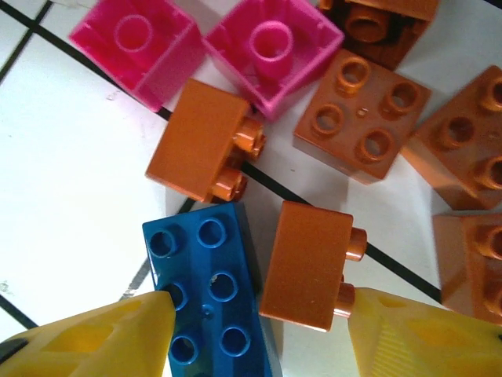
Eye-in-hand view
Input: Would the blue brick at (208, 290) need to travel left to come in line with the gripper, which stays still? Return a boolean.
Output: false
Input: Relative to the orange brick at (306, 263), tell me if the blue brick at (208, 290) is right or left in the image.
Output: left
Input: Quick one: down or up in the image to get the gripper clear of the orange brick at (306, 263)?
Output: down
